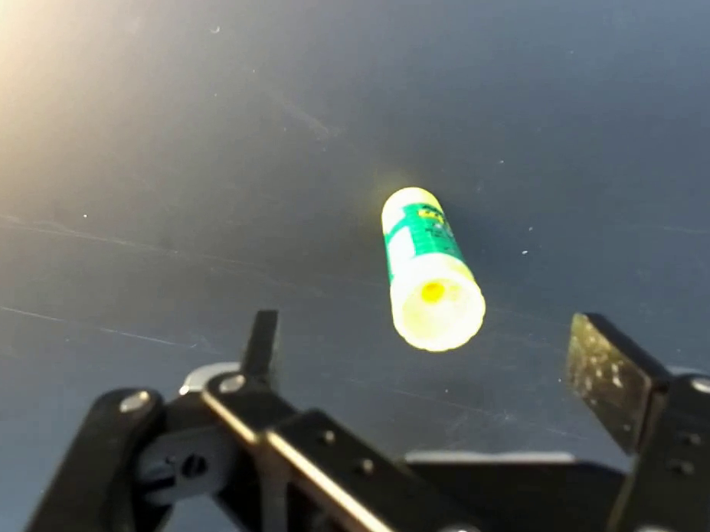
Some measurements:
Looking at this photo, what's the depth of the point at (389, 479)? No need to be exact. Tell me briefly. Its depth is about 8 centimetres.
Is the distance from the camera to the point at (699, 167) greater than the distance to the glue stick at pixel (424, 237)? Yes
So how far away from us is the point at (440, 182) in this picture? No need to be exact. Tell me briefly. Looks like 29 centimetres.
Tell me the distance from the viewpoint to the point at (456, 389). No need to be exact. Tell me briefly. The point at (456, 389) sits about 34 centimetres away.
The point at (549, 337) vs the point at (161, 433): is the first one farther from the camera? Yes
Let me know whether the point at (517, 109) is farther from the camera than 10 centimetres. Yes
